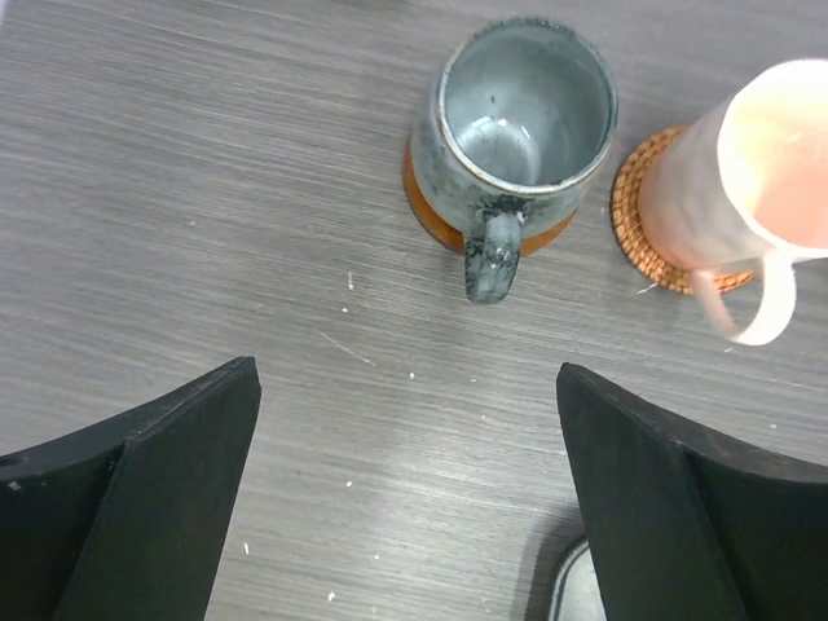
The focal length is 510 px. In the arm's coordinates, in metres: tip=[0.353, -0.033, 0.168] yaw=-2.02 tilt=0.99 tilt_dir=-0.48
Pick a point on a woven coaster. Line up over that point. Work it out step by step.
Woven coaster: pixel (665, 274)
Spot straight below the gripper: (394, 367)
Gap right in the picture ≈ 0.163 m
Gap up in the picture ≈ 0.058 m
Picture right, in the arm's axes = (cos(yaw), sin(yaw)) = (cos(-2.02), sin(-2.02)) = (-0.434, -0.901)
Picture up, in the arm's axes = (-sin(yaw), cos(yaw)) = (0.901, -0.434)
Move = gap right × picture right + gap up × picture up = 0.163 × (-0.434, -0.901) + 0.058 × (0.901, -0.434) = (-0.018, -0.172) m
New position = tip + move = (0.353, -0.033) + (-0.018, -0.172) = (0.335, -0.205) m
Distance to move = √((-0.018)² + (-0.172)²) = 0.173 m
Lined up to begin with (within 0.02 m)? 0.173 ≥ 0.02, so no
